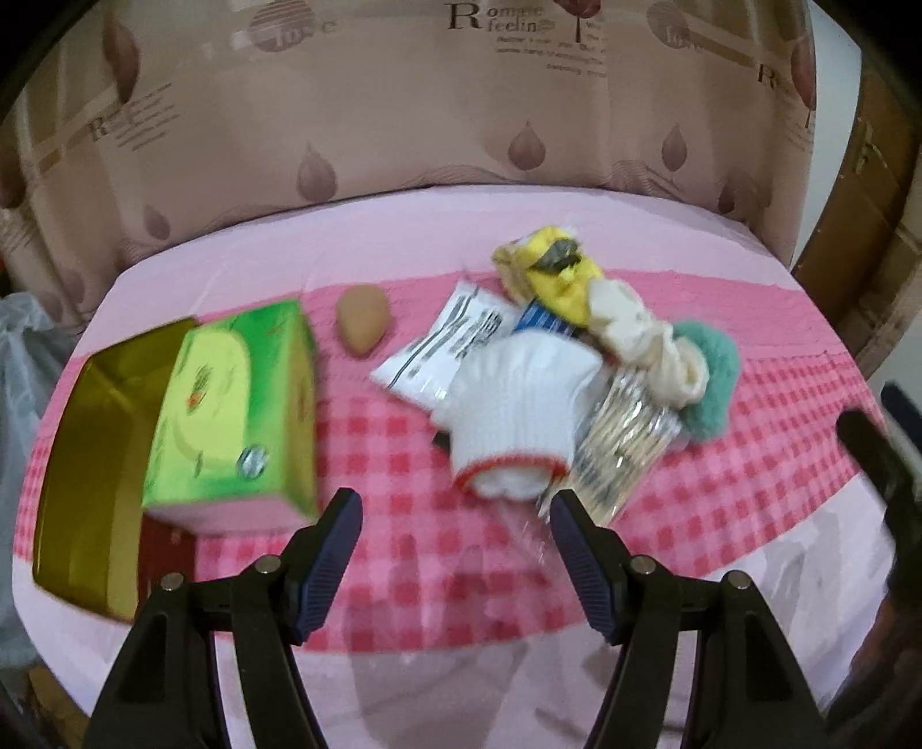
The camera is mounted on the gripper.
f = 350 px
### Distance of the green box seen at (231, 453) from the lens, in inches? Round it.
About 5in.

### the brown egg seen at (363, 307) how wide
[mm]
41mm or so.

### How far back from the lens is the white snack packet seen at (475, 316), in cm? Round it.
Around 26cm.

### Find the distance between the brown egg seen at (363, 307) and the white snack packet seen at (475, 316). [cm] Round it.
About 8cm apart.

